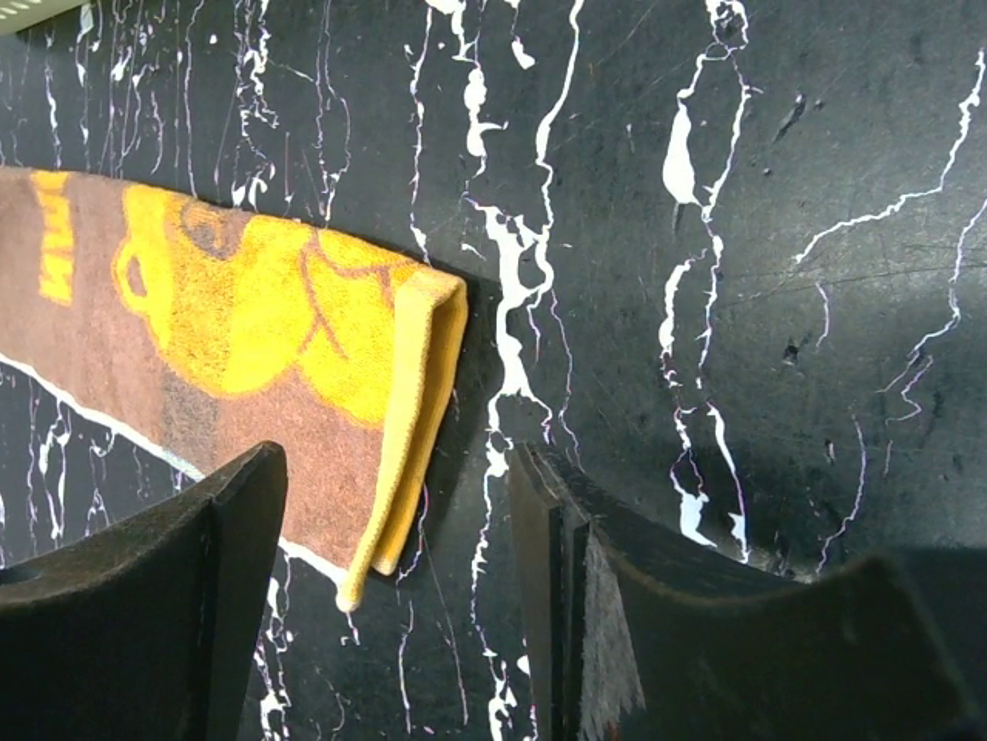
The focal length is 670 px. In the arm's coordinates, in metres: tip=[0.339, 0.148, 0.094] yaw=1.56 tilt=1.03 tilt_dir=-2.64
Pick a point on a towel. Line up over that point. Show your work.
Towel: at (229, 331)
Where the gripper would land: (560, 424)
Offset right in the image ≈ -0.156 m
Offset up in the image ≈ 0.033 m
Image right, in the arm's axes = (cos(yaw), sin(yaw)) = (cos(1.56), sin(1.56)) = (0.011, 1.000)
Image up, in the arm's axes = (-sin(yaw), cos(yaw)) = (-1.000, 0.011)
Move = offset right × image right + offset up × image up = -0.156 × (0.011, 1.000) + 0.033 × (-1.000, 0.011) = (-0.035, -0.156) m
Goal = tip + move = (0.339, 0.148) + (-0.035, -0.156) = (0.304, -0.008) m
Distance to move = √((-0.035)² + (-0.156)²) = 0.160 m
Already lined up (within 0.02 m)? 0.160 ≥ 0.02, so no
